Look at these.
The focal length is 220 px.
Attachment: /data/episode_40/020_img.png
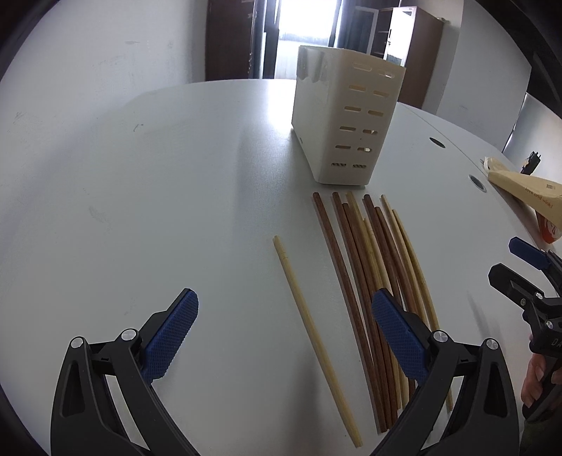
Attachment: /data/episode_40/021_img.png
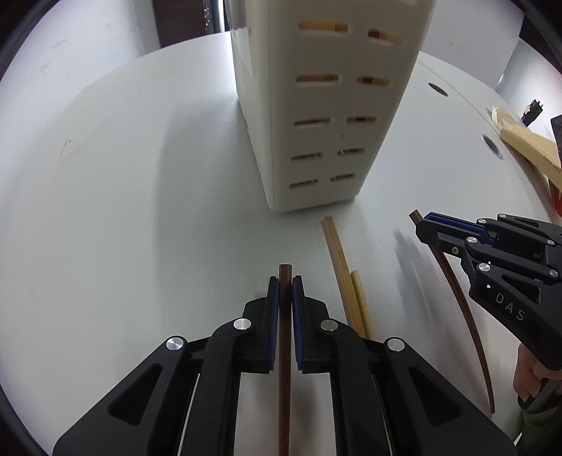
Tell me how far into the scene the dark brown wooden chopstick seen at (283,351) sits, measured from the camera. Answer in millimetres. Roughly 118 millimeters
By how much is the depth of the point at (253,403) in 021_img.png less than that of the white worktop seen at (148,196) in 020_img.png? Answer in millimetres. 87 millimeters
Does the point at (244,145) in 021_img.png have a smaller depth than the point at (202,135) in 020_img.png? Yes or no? Yes
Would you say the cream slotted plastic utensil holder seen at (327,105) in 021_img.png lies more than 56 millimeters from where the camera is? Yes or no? Yes
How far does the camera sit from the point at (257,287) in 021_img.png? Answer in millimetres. Roughly 149 millimeters
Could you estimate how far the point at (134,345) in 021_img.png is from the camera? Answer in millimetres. Roughly 123 millimeters
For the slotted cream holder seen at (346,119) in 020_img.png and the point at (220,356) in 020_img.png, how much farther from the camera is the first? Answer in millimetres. Roughly 76 millimeters
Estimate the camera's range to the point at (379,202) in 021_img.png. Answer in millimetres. Roughly 184 millimeters
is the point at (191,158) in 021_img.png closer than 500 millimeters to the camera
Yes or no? Yes
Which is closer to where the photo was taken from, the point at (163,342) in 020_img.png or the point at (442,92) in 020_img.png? The point at (163,342) in 020_img.png
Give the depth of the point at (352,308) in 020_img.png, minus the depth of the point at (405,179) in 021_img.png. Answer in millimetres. -53 millimeters
